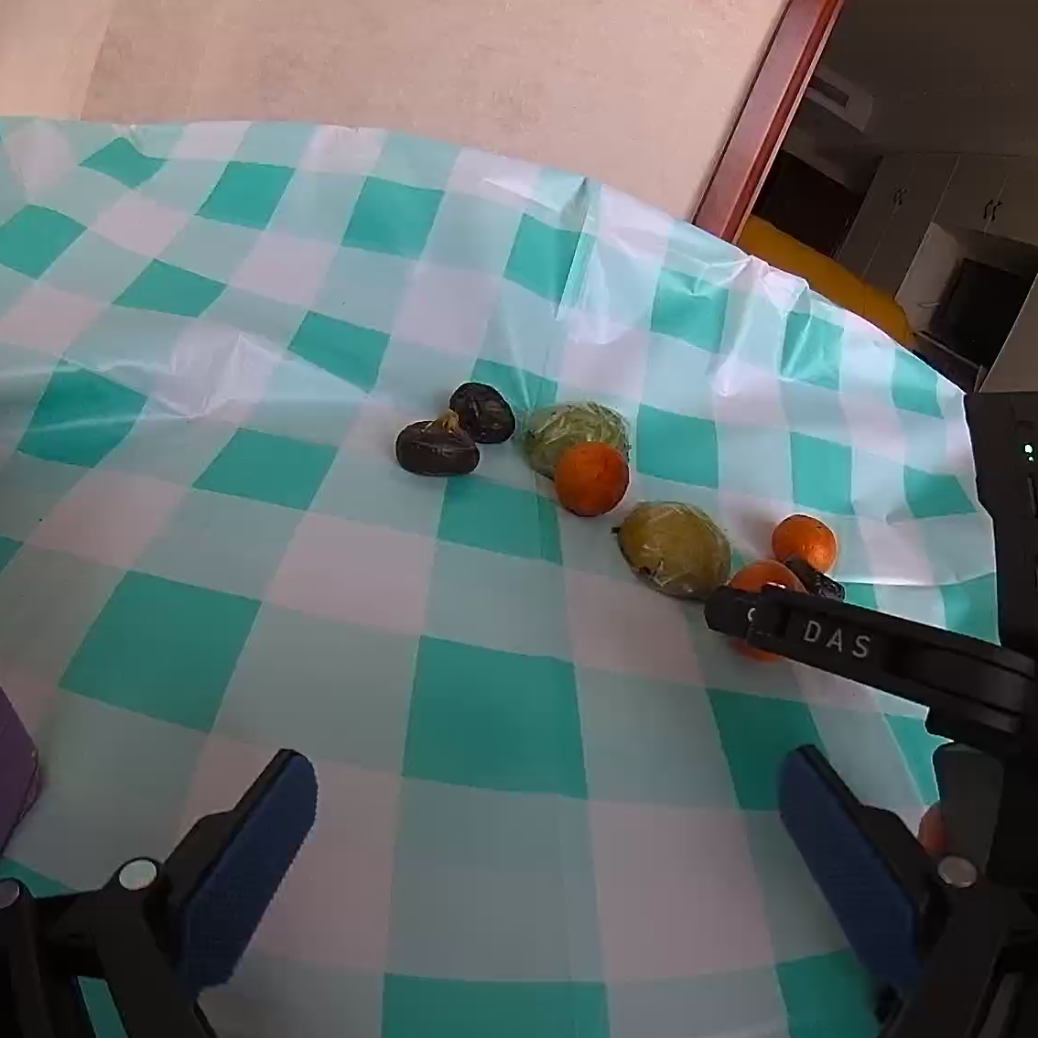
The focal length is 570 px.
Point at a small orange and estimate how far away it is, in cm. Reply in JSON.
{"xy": [589, 471], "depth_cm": 27.3}
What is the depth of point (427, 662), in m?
0.188
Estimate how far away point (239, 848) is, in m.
0.078
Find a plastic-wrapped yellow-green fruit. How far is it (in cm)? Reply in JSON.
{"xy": [670, 546], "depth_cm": 26.1}
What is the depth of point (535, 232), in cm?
32.9
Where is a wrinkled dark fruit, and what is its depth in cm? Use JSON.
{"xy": [482, 409], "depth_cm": 30.5}
